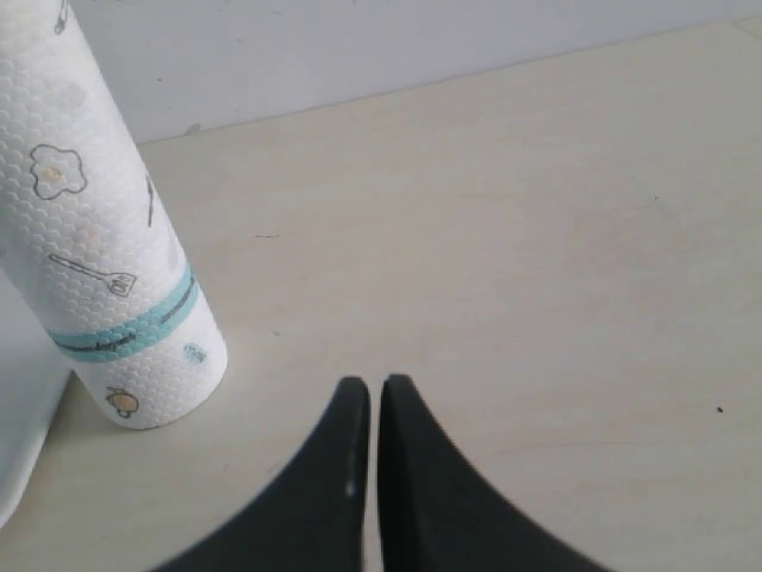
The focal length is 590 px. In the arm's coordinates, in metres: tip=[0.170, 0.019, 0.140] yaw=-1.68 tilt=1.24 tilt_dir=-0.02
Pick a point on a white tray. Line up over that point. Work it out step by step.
White tray: at (32, 368)
Where the gripper would land: below the picture
Offset right in the picture ≈ -0.267 m
Offset up in the picture ≈ 0.183 m
Picture right, in the arm's axes = (cos(yaw), sin(yaw)) = (cos(-1.68), sin(-1.68)) = (-0.109, -0.994)
Picture up, in the arm's axes = (-sin(yaw), cos(yaw)) = (0.994, -0.109)
Move = offset right × picture right + offset up × picture up = -0.267 × (-0.109, -0.994) + 0.183 × (0.994, -0.109) = (0.211, 0.245) m
New position = tip + move = (0.170, 0.019) + (0.211, 0.245) = (0.381, 0.264) m
Length of the move = √(0.211² + 0.245²) = 0.323 m
Lined up before moving (within 0.02 m)? 0.323 ≥ 0.02, so no
